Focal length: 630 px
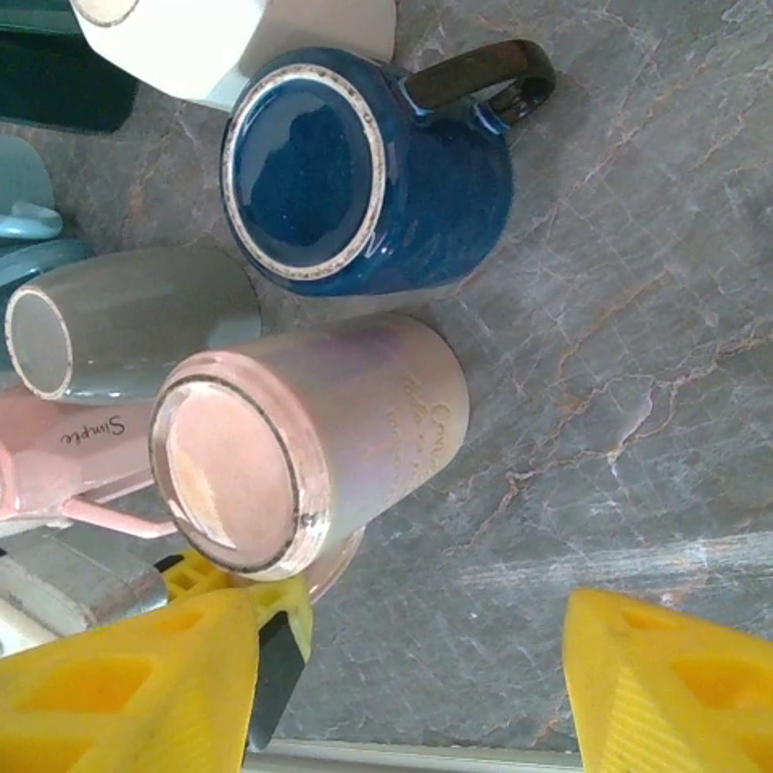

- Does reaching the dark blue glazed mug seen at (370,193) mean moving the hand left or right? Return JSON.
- {"answer": "left"}
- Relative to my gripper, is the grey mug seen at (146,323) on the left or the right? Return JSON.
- {"answer": "left"}
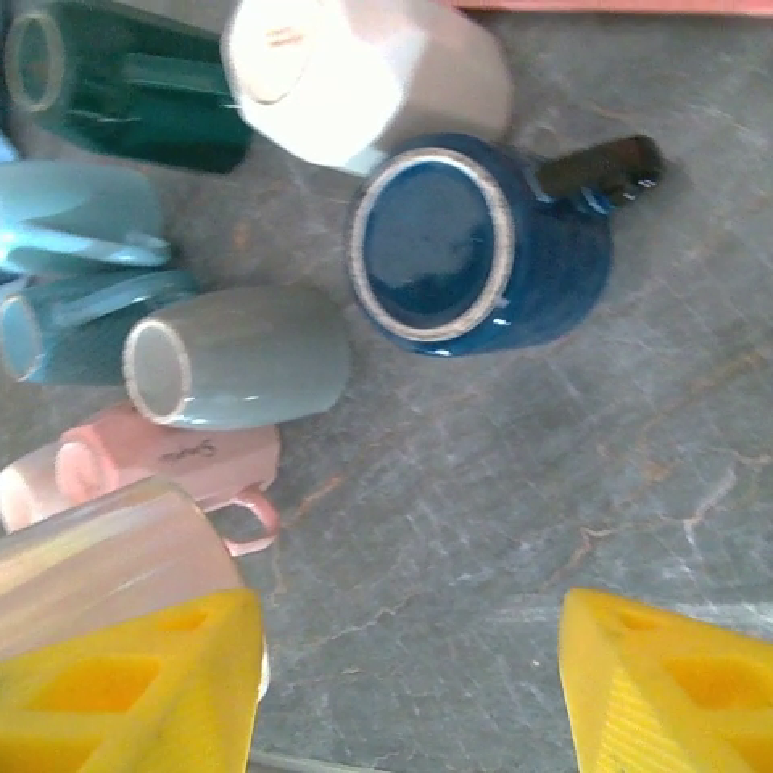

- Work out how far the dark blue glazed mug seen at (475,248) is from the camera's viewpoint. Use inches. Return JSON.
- {"answer_in": 8.8}
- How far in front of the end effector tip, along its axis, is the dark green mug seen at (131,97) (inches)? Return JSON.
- {"answer_in": 11.2}
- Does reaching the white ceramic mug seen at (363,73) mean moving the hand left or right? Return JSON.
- {"answer": "left"}
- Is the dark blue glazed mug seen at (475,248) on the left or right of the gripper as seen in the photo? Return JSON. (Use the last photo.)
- {"answer": "right"}
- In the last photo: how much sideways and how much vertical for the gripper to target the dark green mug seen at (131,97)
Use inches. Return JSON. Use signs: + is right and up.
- {"right_in": -5.7, "up_in": 2.5}
